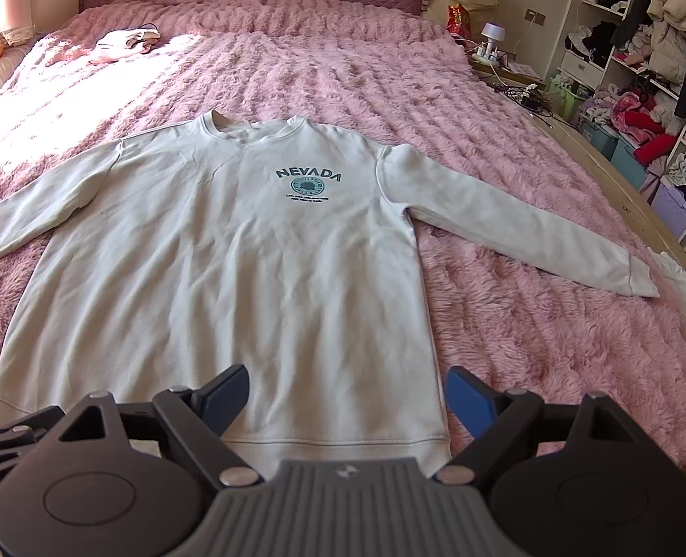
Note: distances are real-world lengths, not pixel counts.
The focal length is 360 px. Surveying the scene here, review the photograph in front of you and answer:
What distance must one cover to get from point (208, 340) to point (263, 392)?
0.250ft

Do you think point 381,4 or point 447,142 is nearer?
point 447,142

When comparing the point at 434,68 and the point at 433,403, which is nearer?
the point at 433,403

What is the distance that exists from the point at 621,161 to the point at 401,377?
2.243 metres

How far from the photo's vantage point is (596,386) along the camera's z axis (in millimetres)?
337

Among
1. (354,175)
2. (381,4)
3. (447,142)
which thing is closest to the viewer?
(354,175)

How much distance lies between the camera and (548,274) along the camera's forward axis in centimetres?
46.6

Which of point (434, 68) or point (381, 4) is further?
point (381, 4)

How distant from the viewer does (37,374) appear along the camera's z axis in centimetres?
26.7

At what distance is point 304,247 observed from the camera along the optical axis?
0.441 metres

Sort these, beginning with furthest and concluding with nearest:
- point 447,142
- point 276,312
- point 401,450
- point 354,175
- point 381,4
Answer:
1. point 381,4
2. point 447,142
3. point 354,175
4. point 276,312
5. point 401,450

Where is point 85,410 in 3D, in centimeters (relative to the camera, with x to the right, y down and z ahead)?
(-6.6, 3.3, 7.2)

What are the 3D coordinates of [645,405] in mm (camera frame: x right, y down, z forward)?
(369, 153, 314)

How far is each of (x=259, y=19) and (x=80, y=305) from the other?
5.122 ft

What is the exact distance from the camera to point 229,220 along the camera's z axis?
17.96 inches

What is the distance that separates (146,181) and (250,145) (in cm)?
18.9

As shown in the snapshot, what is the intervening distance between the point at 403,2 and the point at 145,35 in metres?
1.385

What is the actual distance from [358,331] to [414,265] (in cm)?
11.9

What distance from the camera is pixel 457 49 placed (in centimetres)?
129.9

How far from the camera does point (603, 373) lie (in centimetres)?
34.9

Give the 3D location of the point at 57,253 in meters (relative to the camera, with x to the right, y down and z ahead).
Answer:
(-0.375, -0.034, 0.376)

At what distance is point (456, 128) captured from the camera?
748mm

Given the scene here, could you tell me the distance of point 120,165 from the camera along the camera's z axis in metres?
0.508
